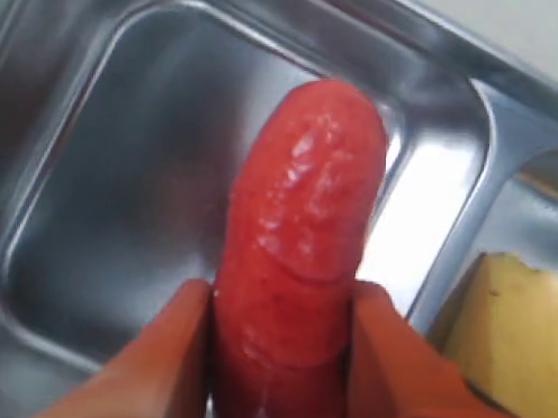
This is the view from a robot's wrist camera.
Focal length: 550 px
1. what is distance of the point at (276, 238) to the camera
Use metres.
About 0.098 m from the camera.
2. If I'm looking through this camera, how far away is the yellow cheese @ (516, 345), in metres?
I'd estimate 0.174 m.
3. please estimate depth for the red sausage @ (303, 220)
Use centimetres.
About 9.6 cm.
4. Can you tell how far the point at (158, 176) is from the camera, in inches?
It's about 7.3 in away.
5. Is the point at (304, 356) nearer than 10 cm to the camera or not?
yes
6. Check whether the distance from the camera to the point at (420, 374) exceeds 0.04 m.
yes
